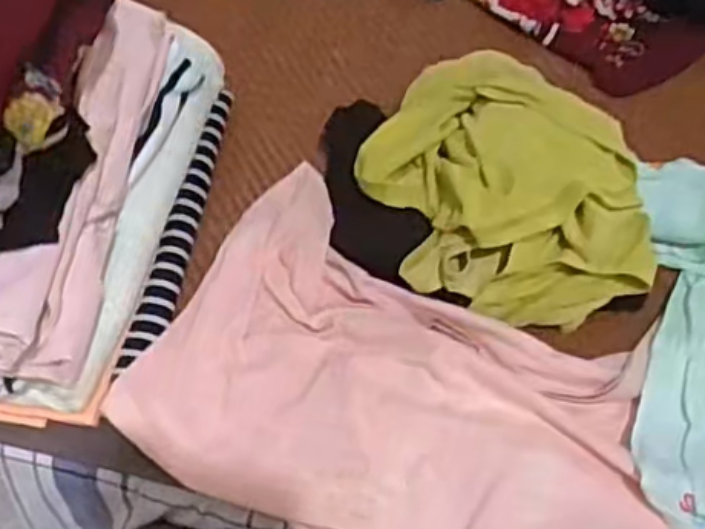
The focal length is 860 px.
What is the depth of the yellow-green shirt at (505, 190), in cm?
70.1
